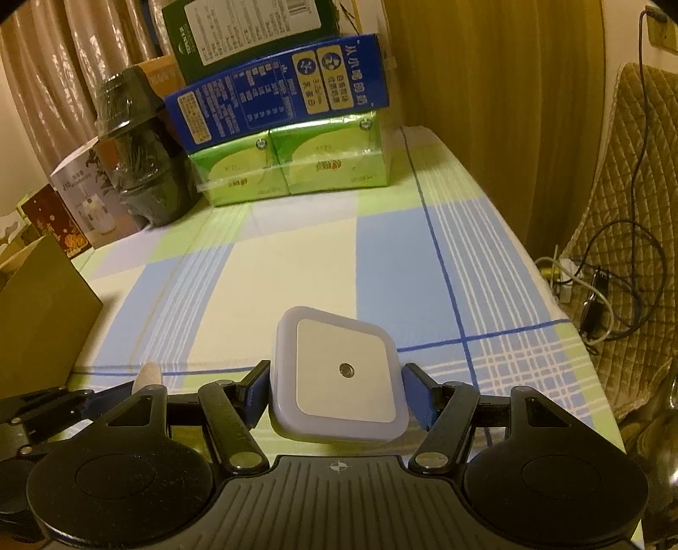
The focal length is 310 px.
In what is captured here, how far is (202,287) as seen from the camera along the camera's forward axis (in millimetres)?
315

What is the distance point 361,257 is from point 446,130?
403 mm

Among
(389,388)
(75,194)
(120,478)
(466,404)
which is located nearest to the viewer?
(120,478)

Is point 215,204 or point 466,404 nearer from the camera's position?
point 466,404

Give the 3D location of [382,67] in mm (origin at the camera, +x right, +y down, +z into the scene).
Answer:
(47, -238, 272)

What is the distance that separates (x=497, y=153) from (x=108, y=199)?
73.9 cm

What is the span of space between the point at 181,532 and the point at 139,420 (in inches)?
1.75

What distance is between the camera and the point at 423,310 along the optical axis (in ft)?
0.77

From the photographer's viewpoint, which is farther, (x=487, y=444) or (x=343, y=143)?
(x=343, y=143)

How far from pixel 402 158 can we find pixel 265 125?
0.20 m

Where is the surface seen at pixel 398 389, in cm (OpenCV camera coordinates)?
(2.6, 4.1, 12.8)

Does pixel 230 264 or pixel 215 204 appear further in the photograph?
pixel 215 204

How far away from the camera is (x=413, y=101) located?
484 millimetres

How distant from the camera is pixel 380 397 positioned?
0.12 m

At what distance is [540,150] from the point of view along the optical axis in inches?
21.12

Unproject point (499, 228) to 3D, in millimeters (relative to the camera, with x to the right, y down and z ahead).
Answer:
(158, -63, 278)

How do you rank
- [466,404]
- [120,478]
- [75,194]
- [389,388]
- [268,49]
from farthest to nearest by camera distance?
[75,194] → [268,49] → [389,388] → [466,404] → [120,478]

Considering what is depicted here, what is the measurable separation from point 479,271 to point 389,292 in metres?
0.08

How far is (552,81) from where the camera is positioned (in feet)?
1.38

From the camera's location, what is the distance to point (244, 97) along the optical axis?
31.3cm

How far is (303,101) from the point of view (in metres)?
0.31

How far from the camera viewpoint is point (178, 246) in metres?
0.39

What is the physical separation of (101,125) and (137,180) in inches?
4.28
